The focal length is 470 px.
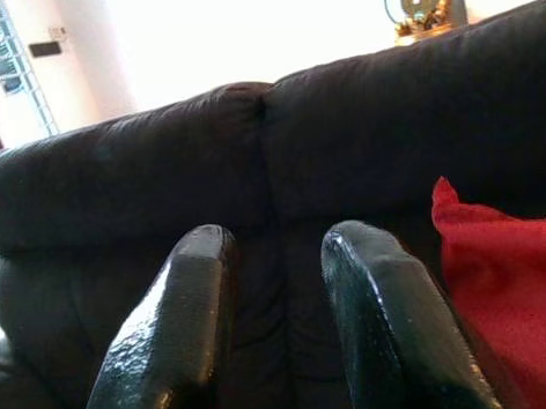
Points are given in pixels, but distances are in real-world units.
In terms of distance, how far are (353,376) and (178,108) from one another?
720 millimetres

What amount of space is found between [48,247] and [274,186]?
48.3 centimetres

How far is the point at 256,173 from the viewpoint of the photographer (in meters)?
0.679

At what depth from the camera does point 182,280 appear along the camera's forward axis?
6.9 cm

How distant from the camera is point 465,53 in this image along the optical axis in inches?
21.89

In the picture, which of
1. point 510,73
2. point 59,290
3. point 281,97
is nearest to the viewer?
point 510,73

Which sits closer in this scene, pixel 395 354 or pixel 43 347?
pixel 395 354

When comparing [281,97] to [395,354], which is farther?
[281,97]

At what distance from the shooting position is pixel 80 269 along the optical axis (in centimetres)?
84.2

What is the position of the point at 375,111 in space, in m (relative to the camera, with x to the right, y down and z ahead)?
(0.126, -0.115, 0.592)

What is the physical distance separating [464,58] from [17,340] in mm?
914

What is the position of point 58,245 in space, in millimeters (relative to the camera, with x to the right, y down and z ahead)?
(-398, 76, 855)

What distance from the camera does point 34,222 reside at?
2.810 feet

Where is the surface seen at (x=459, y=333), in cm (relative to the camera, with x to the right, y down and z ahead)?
(2.4, 1.7, 6.2)

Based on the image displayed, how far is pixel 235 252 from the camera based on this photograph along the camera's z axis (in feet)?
0.302

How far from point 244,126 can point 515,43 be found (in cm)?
35.0

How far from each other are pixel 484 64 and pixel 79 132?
2.171ft

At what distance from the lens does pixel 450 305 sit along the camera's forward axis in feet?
0.226

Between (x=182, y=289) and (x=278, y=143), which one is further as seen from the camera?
(x=278, y=143)

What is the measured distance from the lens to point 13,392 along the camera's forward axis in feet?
2.773

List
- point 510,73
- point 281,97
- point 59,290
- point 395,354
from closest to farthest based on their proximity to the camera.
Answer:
point 395,354, point 510,73, point 281,97, point 59,290

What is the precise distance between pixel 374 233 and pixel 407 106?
1.702ft

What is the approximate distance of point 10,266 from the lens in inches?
36.31
